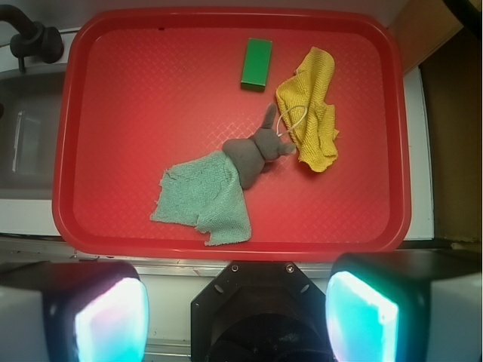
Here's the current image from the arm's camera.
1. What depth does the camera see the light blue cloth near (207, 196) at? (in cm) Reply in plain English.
The estimated depth of the light blue cloth near (207, 196) from the camera is 28.4 cm.
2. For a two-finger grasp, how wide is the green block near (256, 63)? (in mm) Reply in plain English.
The green block near (256, 63) measures 29 mm across.
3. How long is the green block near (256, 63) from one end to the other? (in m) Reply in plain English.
The estimate for the length of the green block near (256, 63) is 0.063 m.
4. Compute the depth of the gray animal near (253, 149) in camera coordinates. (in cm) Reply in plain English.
The distance between the lens and the gray animal near (253, 149) is 26.5 cm.
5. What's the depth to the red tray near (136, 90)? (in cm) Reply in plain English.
Looking through the camera, the red tray near (136, 90) is about 30.6 cm away.
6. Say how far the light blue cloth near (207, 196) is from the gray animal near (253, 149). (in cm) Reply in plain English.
The light blue cloth near (207, 196) and the gray animal near (253, 149) are 7.4 cm apart.
